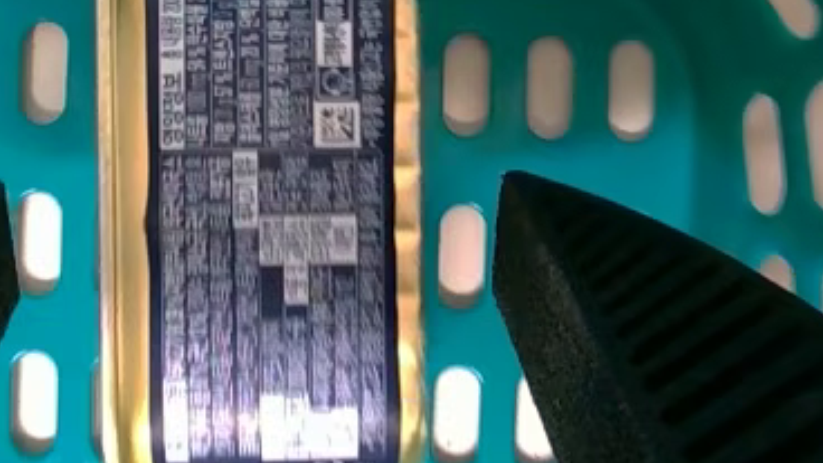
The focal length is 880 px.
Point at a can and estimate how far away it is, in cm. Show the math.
Position in the image: (260, 153)
Edges: (100, 204), (420, 202)
Size in pixels = sqrt((420 - 100)^2 + (204 - 202)^2) = 320 px
True size ≈ 5.6 cm
Distance from the camera = focal length * true size / size in pixels = 880 * 5.6 / 320 = 15.4 cm
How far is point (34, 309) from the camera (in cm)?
19.6
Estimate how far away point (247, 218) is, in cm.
15.3
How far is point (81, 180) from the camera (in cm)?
19.6
